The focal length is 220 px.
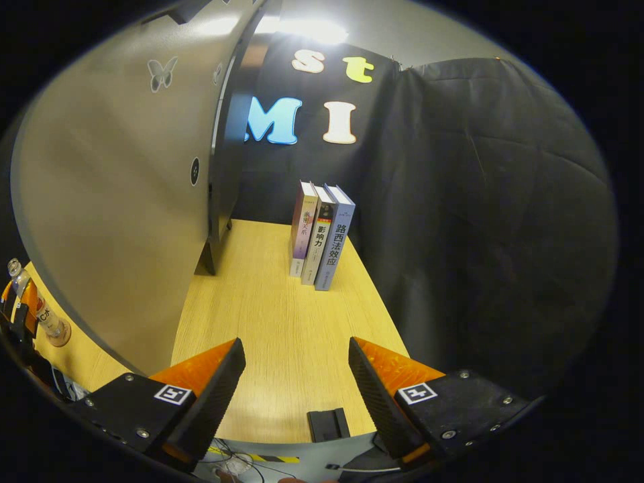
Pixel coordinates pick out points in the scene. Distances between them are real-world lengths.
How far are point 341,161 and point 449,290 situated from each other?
33.59 inches

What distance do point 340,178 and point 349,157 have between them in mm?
143

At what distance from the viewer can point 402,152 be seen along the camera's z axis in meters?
0.930

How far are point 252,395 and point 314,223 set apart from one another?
1.331 feet

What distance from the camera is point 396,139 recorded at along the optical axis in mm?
948

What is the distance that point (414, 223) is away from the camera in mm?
886

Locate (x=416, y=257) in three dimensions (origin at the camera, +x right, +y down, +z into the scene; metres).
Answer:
(0.414, 0.078, 0.874)

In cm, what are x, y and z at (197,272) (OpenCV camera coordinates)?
(-32.6, 9.3, 49.3)

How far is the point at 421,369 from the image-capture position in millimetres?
90

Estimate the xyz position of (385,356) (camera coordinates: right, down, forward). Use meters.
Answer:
(0.042, 0.079, 0.111)

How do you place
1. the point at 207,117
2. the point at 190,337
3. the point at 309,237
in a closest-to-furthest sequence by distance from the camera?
the point at 207,117 → the point at 190,337 → the point at 309,237

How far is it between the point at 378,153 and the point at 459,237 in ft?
2.090

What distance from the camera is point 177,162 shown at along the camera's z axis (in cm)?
19.0

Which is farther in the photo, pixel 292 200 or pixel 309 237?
pixel 292 200

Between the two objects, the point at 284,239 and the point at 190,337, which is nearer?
the point at 190,337

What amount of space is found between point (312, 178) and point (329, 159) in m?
0.151

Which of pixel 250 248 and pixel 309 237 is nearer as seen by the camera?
pixel 309 237

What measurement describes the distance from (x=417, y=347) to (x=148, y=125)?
108.1cm

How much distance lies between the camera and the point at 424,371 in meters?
0.087

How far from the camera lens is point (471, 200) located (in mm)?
652

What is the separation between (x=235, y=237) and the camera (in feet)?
2.175

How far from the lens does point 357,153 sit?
3.467 feet

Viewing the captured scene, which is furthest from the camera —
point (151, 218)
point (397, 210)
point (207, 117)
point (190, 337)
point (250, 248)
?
point (397, 210)
